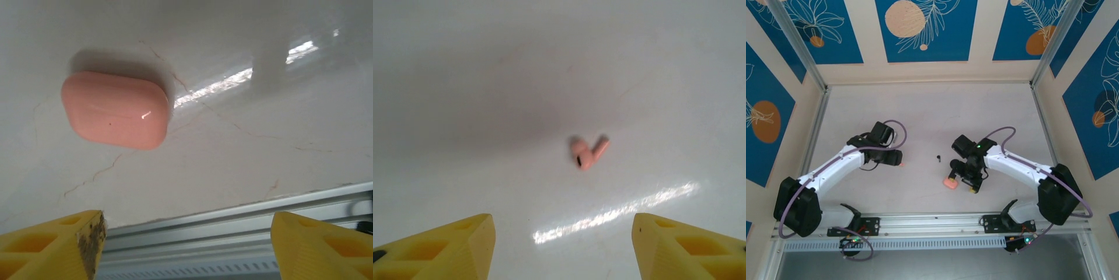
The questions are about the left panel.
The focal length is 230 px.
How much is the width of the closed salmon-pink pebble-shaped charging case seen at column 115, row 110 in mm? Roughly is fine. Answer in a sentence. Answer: To grasp the closed salmon-pink pebble-shaped charging case seen at column 115, row 110, the gripper must open about 40 mm.
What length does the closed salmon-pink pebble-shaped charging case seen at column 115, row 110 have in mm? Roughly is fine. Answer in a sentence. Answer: Physically, the closed salmon-pink pebble-shaped charging case seen at column 115, row 110 is about 59 mm in length.
